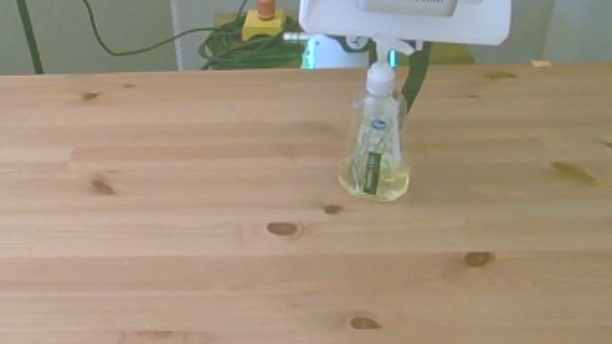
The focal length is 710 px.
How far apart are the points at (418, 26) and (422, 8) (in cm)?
1.8
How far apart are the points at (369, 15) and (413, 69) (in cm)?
7.2
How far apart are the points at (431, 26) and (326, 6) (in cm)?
10.0
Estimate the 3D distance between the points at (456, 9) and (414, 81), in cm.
8.3
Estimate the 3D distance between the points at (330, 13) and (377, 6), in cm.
4.5
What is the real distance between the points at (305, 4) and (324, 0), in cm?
1.9
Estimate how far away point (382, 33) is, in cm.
67.7
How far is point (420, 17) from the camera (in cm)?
66.3
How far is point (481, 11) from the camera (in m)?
0.650
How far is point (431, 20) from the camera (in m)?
0.663
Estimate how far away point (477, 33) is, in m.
0.659
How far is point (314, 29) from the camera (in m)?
0.689
